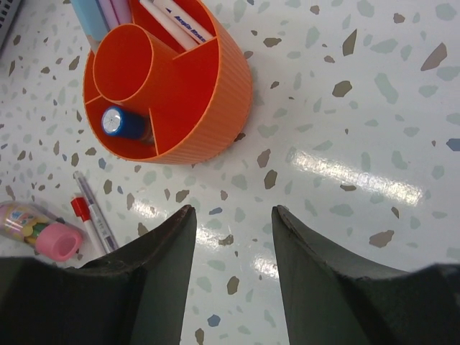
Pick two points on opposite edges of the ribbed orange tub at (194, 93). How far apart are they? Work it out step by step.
Real span ≈ 16.0 cm
Edge pixels: (84, 81), (251, 81)
Apparent span = 251 - 84 = 167 px
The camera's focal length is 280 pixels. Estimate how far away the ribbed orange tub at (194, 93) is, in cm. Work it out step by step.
Distance = focal length · real span / apparent span = 280 · 16.0 / 167 = 26.8 cm
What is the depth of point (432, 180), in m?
0.24
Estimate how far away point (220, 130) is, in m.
0.24
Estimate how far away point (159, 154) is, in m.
0.23
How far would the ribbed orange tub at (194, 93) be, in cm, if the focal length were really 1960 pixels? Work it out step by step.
Distance = focal length · real span / apparent span = 1960 · 16.0 / 167 = 187.8 cm
